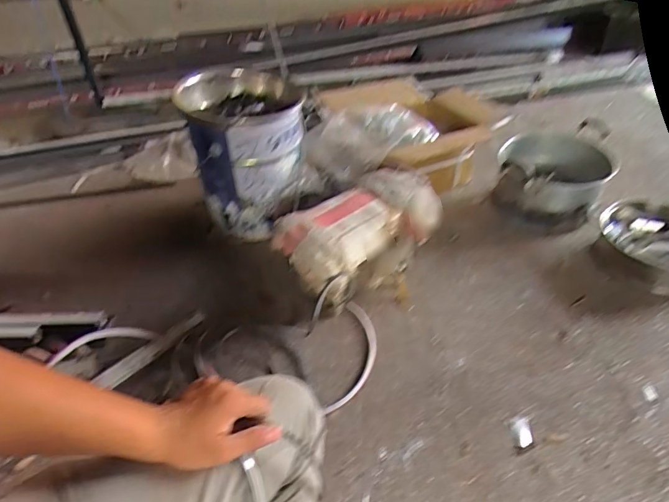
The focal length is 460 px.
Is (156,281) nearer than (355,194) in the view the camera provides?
No

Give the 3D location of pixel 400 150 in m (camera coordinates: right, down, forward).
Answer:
(0.173, -0.264, 1.218)

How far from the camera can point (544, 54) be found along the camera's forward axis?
242.6 cm

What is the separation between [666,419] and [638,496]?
0.583 feet

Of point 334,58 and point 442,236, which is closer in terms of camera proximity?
point 442,236

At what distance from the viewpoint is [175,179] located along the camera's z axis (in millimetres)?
1521

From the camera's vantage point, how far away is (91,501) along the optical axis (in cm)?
44.7

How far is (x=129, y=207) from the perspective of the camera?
4.903ft

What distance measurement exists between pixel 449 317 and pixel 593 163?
2.252ft

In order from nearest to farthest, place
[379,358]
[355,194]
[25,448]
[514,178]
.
1. [25,448]
2. [379,358]
3. [355,194]
4. [514,178]

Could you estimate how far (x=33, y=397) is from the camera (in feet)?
1.315

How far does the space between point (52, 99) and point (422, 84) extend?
63.68 inches

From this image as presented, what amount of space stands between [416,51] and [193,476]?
2.119 metres

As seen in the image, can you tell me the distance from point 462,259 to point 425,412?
0.476 meters

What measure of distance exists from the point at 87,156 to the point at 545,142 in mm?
1581

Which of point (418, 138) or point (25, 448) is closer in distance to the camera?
point (25, 448)

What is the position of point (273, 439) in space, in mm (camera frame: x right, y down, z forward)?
(-67, 209, 513)

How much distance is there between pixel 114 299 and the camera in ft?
4.049

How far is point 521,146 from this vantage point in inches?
53.20

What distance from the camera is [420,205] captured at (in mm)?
1073

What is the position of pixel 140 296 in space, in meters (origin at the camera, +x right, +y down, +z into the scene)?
(-0.519, 0.123, 1.240)

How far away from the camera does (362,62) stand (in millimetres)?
2185

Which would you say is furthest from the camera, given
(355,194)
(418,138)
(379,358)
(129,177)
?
(129,177)
